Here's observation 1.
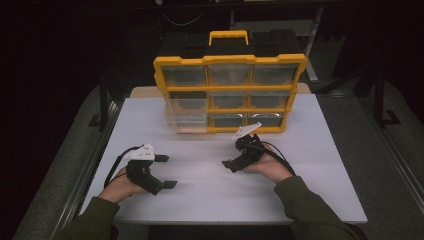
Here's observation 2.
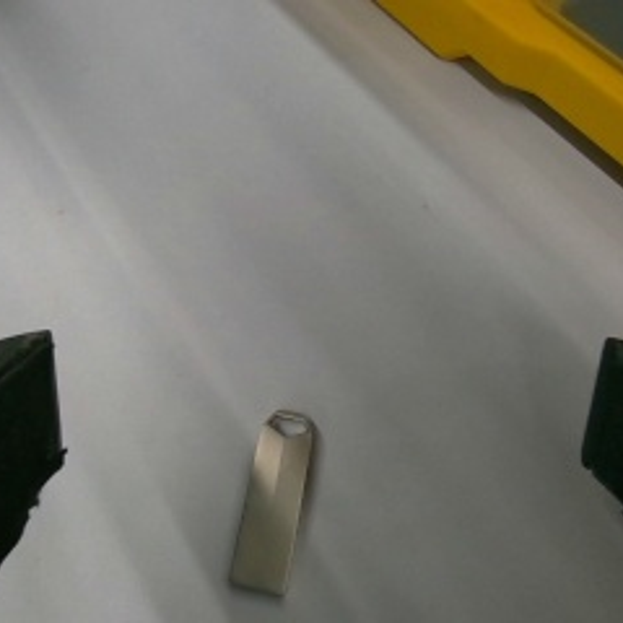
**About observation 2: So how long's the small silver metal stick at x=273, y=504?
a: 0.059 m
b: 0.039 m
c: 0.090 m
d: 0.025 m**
b: 0.039 m

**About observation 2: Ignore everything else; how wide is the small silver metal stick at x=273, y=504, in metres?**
0.013 m

